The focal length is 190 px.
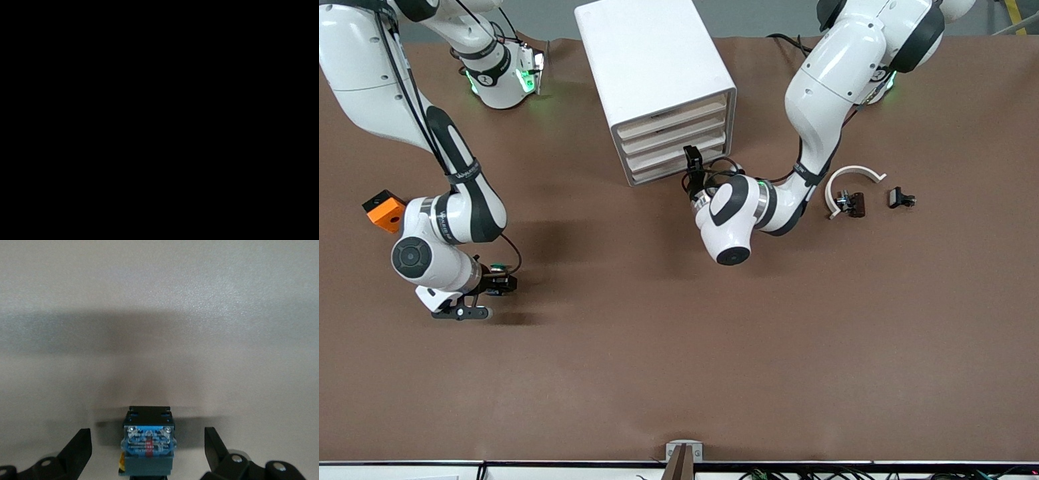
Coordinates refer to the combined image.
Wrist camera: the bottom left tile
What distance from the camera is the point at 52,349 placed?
137mm

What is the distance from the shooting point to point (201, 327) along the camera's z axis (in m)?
0.13

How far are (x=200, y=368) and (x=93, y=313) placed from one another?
0.09 meters

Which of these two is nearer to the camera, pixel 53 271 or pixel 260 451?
pixel 53 271

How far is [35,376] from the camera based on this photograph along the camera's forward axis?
5.55 inches

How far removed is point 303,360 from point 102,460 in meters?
0.17

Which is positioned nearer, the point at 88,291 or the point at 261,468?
the point at 261,468

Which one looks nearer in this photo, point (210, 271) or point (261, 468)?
point (261, 468)

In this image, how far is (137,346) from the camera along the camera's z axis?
13.7cm

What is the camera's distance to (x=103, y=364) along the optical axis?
0.14 metres

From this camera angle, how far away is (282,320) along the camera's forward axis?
134mm

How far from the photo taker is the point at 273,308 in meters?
0.13

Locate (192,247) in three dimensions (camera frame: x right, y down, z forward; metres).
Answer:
(0.020, -0.072, 0.123)

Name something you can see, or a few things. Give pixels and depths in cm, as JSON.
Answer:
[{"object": "button", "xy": [149, 446], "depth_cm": 12.3}]

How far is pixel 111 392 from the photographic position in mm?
144

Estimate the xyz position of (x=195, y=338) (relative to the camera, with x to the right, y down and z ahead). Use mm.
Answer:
(25, -16, 136)

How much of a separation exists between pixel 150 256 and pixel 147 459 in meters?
0.13

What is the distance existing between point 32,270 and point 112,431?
12.6 cm
